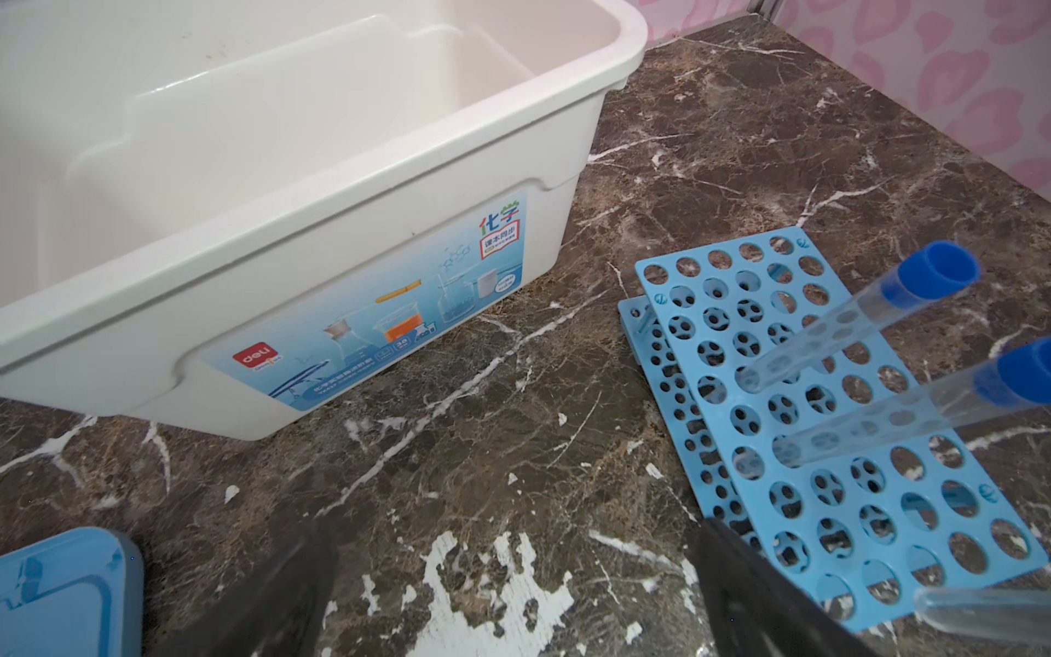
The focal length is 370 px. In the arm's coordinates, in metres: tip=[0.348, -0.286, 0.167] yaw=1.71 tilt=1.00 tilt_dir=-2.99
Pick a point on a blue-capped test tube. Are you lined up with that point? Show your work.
Blue-capped test tube: pixel (936, 272)
Where the gripper would land if it went straight down: (513, 551)
Gap right in the picture ≈ 0.134 m
Gap up in the picture ≈ 0.067 m
Picture right, in the arm's axes = (cos(yaw), sin(yaw)) = (cos(1.71), sin(1.71)) = (-0.139, 0.990)
Picture up, in the arm's axes = (-sin(yaw), cos(yaw)) = (-0.990, -0.139)
Move = gap right × picture right + gap up × picture up = 0.134 × (-0.139, 0.990) + 0.067 × (-0.990, -0.139) = (-0.085, 0.123) m
New position = tip + move = (0.348, -0.286) + (-0.085, 0.123) = (0.263, -0.163) m
Length of the move = √((-0.085)² + 0.123²) = 0.150 m
Lined up (within 0.02 m)? 0.150 ≥ 0.02, so no
